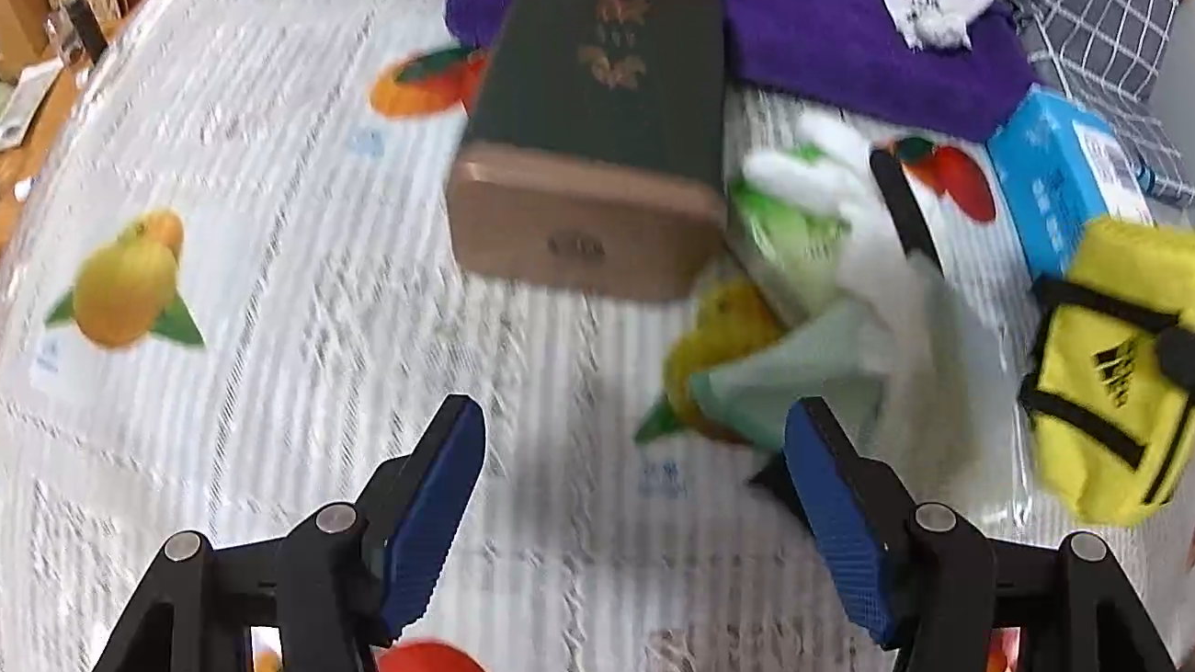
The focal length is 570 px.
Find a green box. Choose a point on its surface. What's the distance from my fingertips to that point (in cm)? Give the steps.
Where the fingertips would meet: at (633, 408), depth ≈ 13.1 cm
Green box: at (604, 101), depth ≈ 16.1 cm
Ahead = object depth - fingertip depth = 16.1 - 13.1 = 3.0 cm
Right of the fingertips ≈ -0.9 cm
Down from the fingertips ≈ -8.1 cm
Straight-line distance = sqrt(ahead^2 + right^2 + down^2) = sqrt(3.0^2 + (-0.9)^2 + (-8.1)^2) = 8.7 cm
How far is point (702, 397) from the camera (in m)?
0.17
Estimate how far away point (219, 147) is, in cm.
19.4
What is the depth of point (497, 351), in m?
0.18
